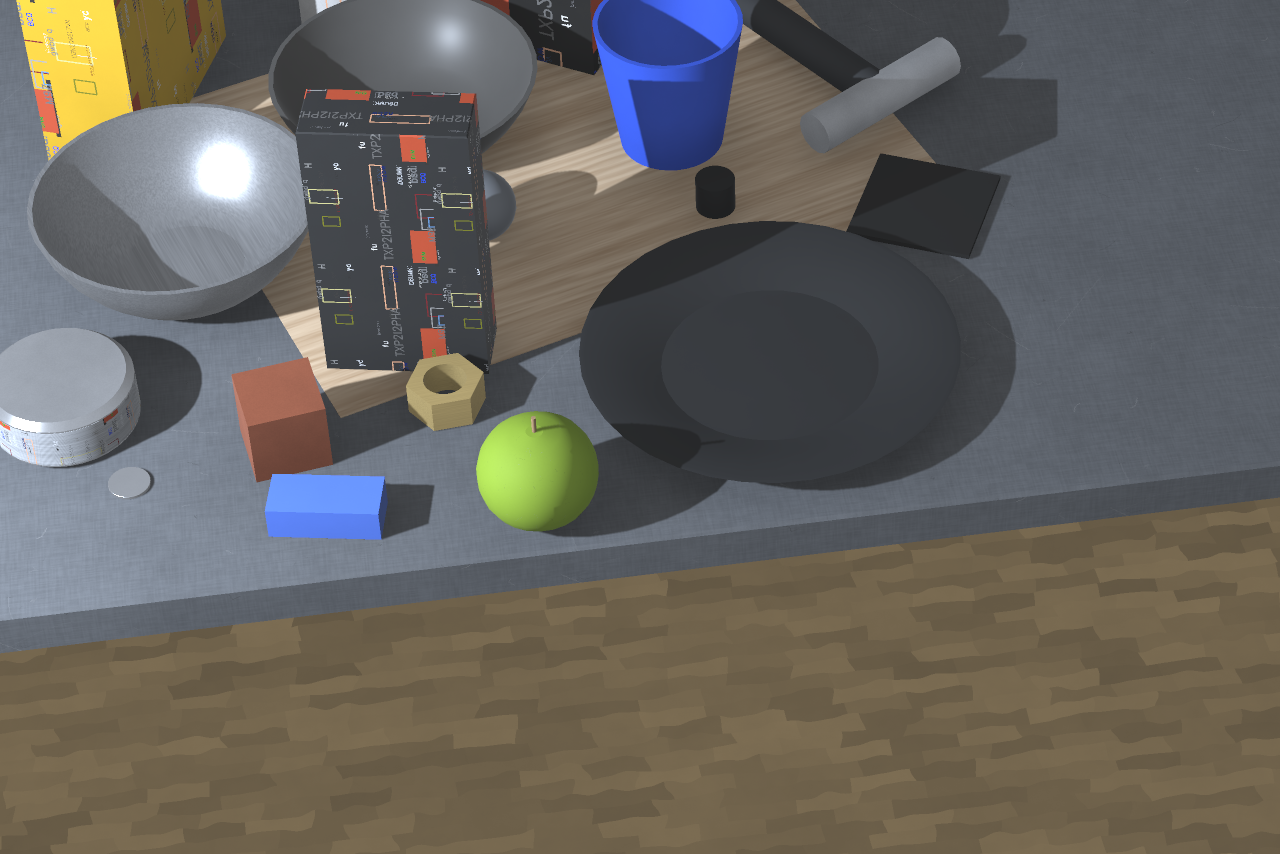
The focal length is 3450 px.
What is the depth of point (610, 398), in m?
1.937
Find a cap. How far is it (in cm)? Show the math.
Location: (715, 192)
Endpoints: (715, 166), (715, 218)
Apparent size = 218 - 166 = 52 px
Real size ≈ 3.1 cm
Distance from the camera = focal length * real size / apparent size = 3450 * 3.1 / 52 = 205.7 cm
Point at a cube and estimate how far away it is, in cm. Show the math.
Location: (282, 419)
Endpoints: (270, 365), (295, 473)
Apparent size = sqrt((295 - 270)^2 + (473 - 365)^2) = 111 px
Real size ≈ 6.2 cm
Distance from the camera = focal length * real size / apparent size = 3450 * 6.2 / 111 = 192.7 cm
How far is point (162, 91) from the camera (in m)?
2.111
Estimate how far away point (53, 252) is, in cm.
200.6
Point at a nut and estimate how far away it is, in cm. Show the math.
Location: (442, 379)
Endpoints: (407, 398), (484, 385)
Apparent size = sqrt((484 - 407)^2 + (398 - 385)^2) = 78 px
Real size ≈ 4.4 cm
Distance from the camera = focal length * real size / apparent size = 3450 * 4.4 / 78 = 194.6 cm
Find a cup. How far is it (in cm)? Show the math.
Location: (669, 75)
Endpoints: (607, 85), (731, 85)
Apparent size = 731 - 607 = 124 px
Real size ≈ 7.4 cm
Distance from the camera = focal length * real size / apparent size = 3450 * 7.4 / 124 = 205.9 cm
